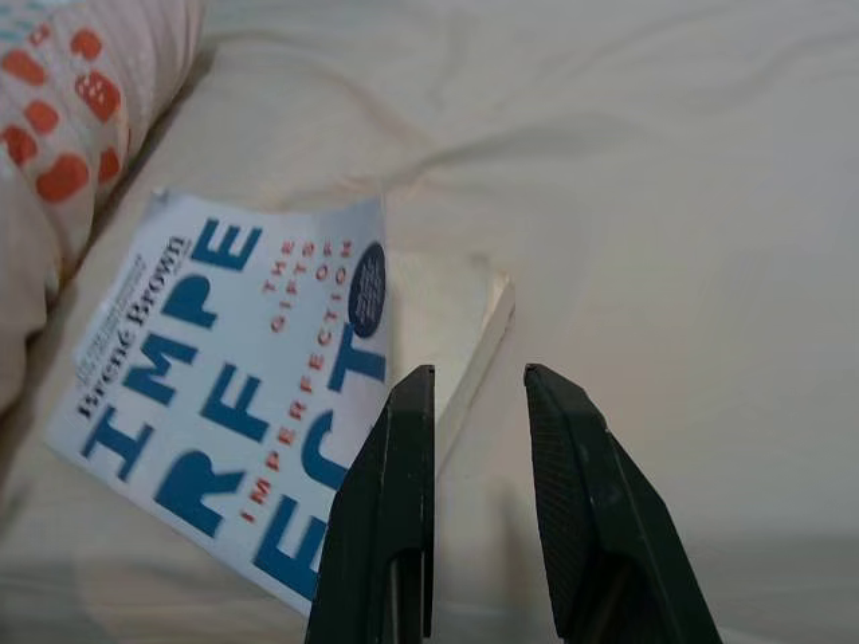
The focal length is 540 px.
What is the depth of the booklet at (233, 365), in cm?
23.9
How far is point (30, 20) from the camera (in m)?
0.402
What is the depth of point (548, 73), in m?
0.356
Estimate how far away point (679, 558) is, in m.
0.067
